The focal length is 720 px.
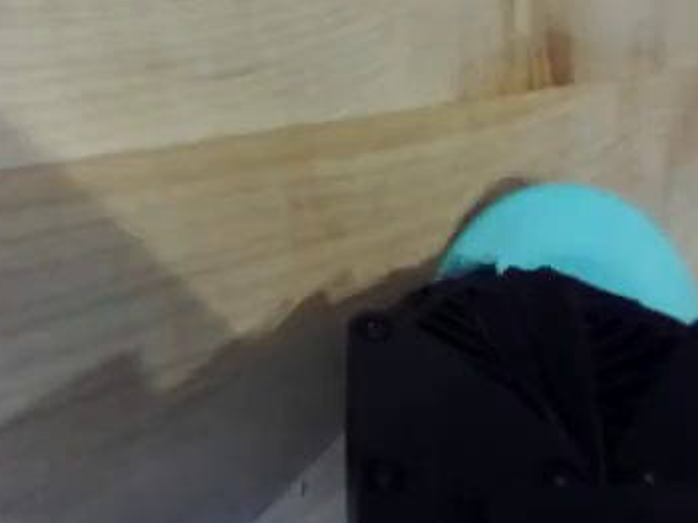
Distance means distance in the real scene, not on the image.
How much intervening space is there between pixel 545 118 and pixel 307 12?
0.383 feet

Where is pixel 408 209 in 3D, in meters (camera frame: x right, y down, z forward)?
(0.015, -0.013, 0.187)

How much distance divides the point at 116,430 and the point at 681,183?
12.56 inches

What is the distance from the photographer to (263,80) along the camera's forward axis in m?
0.14

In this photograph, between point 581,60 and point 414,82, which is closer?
point 414,82

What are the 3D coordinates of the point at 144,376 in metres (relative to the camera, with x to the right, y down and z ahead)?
(-0.037, 0.021, 0.131)

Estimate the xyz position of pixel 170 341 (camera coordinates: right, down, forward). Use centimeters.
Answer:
(-3.3, 1.5, 13.5)

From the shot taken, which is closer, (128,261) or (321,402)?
(128,261)

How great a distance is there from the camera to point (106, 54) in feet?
0.38

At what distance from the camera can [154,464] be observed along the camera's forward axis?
136mm

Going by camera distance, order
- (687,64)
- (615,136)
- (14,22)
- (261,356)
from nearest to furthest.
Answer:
(14,22) → (261,356) → (615,136) → (687,64)

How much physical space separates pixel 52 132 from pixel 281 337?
6.7cm

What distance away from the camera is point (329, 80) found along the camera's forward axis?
15.7 cm

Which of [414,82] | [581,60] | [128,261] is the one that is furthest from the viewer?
[581,60]

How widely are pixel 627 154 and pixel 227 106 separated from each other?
213 millimetres

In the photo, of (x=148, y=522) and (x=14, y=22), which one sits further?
(x=148, y=522)

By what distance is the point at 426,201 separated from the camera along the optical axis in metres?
0.19

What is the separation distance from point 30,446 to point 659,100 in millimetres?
293

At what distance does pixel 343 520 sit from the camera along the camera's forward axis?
187 mm

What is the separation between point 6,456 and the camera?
4.46 inches

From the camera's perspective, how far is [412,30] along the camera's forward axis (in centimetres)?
17.7

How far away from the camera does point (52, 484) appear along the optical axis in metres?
0.12

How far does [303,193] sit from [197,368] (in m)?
0.04
